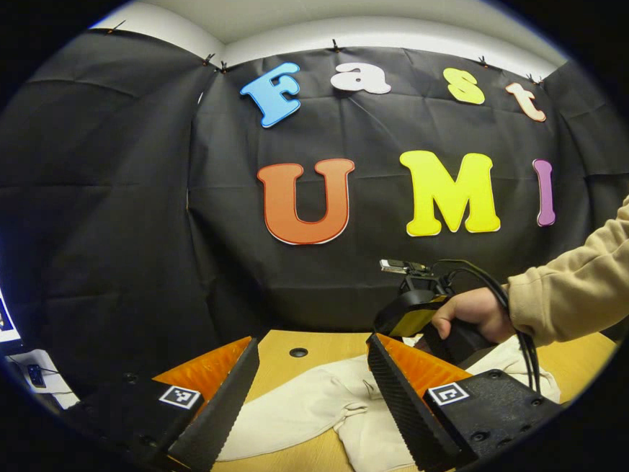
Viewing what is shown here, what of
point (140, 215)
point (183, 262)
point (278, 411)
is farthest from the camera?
point (183, 262)

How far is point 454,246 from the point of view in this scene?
61.2cm

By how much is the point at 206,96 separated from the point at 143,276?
78.6 centimetres

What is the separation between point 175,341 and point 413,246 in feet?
2.77

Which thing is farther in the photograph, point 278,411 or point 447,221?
point 447,221

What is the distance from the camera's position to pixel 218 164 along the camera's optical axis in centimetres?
69.7

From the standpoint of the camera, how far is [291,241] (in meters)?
0.70

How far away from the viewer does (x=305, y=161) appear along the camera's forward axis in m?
0.70

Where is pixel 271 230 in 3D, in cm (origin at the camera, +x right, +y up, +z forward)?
(-13.3, 1.8, 70.9)

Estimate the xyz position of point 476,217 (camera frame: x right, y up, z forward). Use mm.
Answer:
(510, 69, 595)

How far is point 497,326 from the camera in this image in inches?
6.25

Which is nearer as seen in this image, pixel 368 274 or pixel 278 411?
pixel 278 411

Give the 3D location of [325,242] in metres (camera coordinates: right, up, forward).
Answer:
(0.032, -0.022, 0.684)

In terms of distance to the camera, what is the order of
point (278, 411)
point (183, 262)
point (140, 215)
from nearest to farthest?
point (278, 411)
point (140, 215)
point (183, 262)

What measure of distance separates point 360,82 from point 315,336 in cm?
101.8

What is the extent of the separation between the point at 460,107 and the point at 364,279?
80.6 centimetres

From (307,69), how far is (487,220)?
35.85 inches

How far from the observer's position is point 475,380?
5.8 centimetres

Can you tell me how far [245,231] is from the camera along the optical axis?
2.322 ft

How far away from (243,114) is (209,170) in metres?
0.28

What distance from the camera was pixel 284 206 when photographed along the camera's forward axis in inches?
27.68

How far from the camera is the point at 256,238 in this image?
2.338ft

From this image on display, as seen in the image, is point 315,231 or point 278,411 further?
point 315,231
